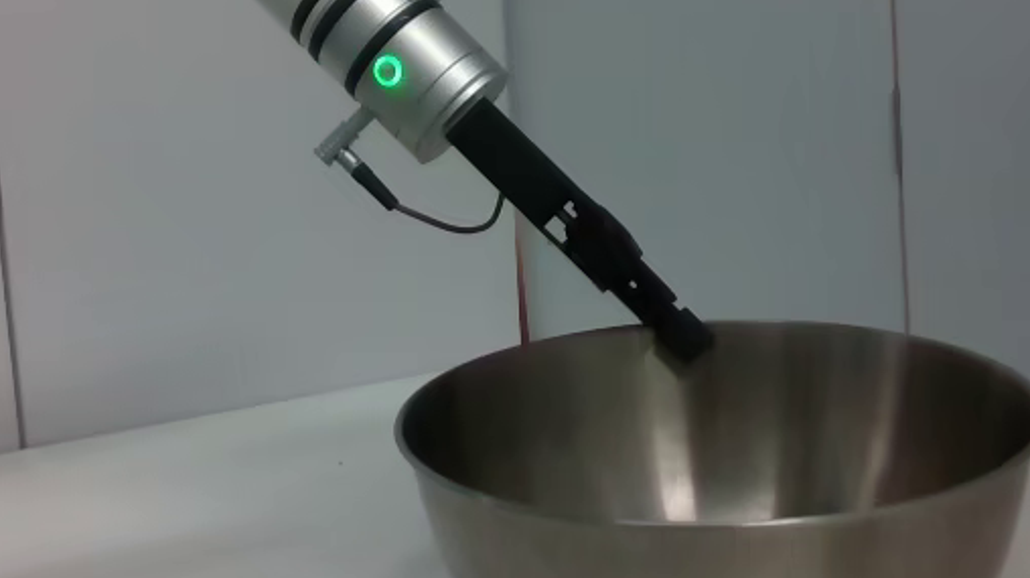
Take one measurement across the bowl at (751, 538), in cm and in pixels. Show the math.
True size ≈ 17.8 cm
Edge pixels: (432, 524), (1014, 524)
Size in pixels = 1014 - 432 = 582 px
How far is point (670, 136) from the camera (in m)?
0.88
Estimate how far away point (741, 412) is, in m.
0.52
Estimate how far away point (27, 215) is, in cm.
81.8
